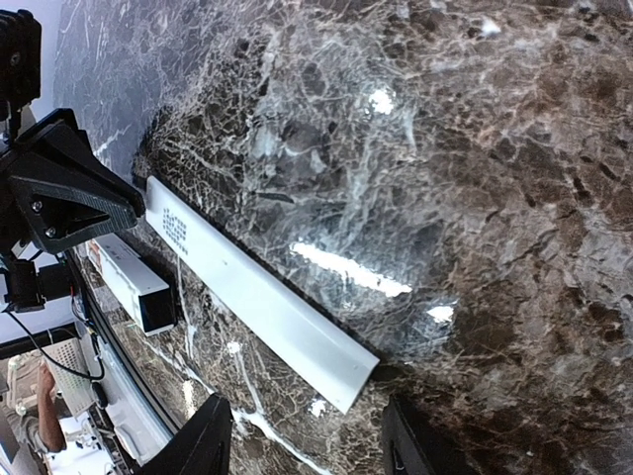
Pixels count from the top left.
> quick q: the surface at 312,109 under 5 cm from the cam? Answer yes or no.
no
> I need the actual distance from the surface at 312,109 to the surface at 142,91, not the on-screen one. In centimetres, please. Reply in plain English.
Straight-line distance, the surface at 312,109 to the surface at 142,91: 13.7 cm.
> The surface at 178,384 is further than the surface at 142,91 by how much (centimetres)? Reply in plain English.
The surface at 178,384 sits deeper in the scene than the surface at 142,91, by 5.1 cm.
